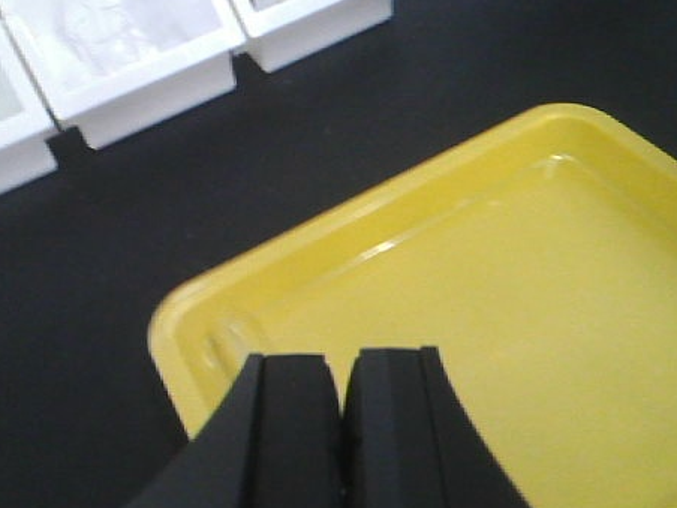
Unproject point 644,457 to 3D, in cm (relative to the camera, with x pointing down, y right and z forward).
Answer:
(10.0, 15.1, 37.0)

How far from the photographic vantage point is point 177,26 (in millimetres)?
660

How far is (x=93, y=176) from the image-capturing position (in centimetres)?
57.4

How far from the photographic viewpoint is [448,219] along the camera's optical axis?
488 millimetres

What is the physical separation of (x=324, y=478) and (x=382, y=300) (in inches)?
14.25

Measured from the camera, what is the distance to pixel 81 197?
559 millimetres

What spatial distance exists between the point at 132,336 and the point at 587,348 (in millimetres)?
272

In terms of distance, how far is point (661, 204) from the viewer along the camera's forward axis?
18.02 inches

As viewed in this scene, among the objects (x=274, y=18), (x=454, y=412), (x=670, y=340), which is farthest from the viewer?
(x=274, y=18)

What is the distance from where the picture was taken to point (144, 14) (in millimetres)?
694

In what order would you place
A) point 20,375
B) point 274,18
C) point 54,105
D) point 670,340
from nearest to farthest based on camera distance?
point 670,340, point 20,375, point 54,105, point 274,18

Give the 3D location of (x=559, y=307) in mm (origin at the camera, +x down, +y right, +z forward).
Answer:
(31, 129, 432)

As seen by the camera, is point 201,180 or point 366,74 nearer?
point 201,180

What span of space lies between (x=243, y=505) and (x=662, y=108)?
1.730 ft

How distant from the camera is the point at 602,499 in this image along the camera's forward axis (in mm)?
361

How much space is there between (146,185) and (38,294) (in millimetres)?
112

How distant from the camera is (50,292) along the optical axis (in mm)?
500

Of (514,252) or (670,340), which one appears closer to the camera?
(670,340)

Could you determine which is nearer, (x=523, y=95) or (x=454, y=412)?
(x=454, y=412)

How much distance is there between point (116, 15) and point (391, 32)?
26.9 cm

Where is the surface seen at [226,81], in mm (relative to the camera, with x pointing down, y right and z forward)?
(-144, -93, 611)

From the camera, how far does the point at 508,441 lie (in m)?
0.385

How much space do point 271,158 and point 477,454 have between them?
1.568ft
